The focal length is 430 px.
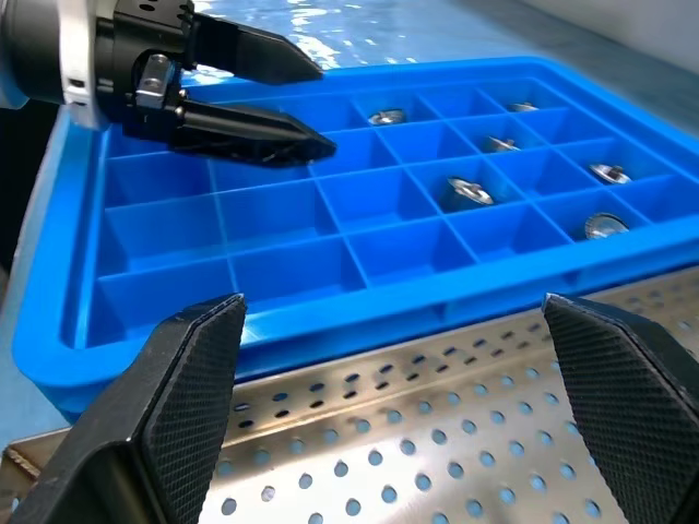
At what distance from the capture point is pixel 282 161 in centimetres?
20.7

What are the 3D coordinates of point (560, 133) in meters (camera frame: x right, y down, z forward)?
(0.161, -0.097, 0.318)

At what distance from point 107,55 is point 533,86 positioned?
304mm

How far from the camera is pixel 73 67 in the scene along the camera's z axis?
16.9cm

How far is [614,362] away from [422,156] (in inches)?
9.30

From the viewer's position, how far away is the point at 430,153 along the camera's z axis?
297 mm

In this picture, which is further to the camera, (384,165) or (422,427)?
(384,165)

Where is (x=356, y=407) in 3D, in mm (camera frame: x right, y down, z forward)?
(5, 63, 188)

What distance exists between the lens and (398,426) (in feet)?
0.605

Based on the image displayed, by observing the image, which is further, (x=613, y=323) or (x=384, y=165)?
(x=384, y=165)

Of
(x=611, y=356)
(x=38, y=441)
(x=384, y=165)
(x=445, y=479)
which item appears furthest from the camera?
(x=384, y=165)

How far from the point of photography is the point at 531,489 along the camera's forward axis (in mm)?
172

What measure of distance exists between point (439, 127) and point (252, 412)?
21.5 cm

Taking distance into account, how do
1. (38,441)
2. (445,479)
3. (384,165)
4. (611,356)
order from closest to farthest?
(611,356) < (38,441) < (445,479) < (384,165)

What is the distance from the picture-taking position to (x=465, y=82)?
12.83 inches

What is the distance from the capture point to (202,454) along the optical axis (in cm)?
7.4

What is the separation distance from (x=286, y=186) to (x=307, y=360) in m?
0.104

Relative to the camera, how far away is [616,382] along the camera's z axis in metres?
0.077

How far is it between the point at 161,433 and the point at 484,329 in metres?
0.144

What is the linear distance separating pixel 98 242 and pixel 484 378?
0.185 m

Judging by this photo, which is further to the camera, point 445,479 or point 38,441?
point 445,479

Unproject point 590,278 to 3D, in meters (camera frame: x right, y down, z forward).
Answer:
(0.109, 0.007, 0.190)

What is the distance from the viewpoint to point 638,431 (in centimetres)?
7.0
